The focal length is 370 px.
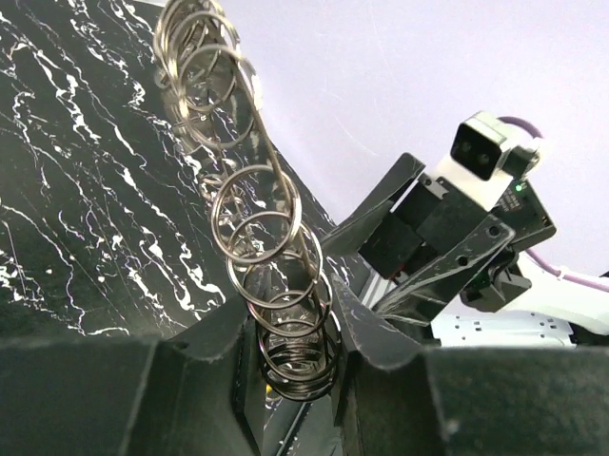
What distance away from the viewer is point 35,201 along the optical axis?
390 millimetres

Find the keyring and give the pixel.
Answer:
(262, 237)

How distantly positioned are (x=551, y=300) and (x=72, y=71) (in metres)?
0.695

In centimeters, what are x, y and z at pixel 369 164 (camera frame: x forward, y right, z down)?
(80.9, 13.9, -14.6)

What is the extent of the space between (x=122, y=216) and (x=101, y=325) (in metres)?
0.142

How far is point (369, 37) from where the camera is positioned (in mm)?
715

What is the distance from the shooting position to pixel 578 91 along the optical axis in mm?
624

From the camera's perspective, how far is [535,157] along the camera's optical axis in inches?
10.85

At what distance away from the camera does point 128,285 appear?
1.366ft

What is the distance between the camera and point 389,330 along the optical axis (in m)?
0.084

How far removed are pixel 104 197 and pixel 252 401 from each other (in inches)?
17.42

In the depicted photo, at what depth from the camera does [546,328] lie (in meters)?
0.509

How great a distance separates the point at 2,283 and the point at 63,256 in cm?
5.9

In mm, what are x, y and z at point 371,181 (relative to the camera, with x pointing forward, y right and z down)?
(820, 145, -110)

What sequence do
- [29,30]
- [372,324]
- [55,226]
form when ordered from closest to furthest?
[372,324], [55,226], [29,30]

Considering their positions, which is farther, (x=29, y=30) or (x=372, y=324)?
(x=29, y=30)

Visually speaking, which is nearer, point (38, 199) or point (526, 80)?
point (38, 199)

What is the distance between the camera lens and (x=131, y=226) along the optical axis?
0.458 m
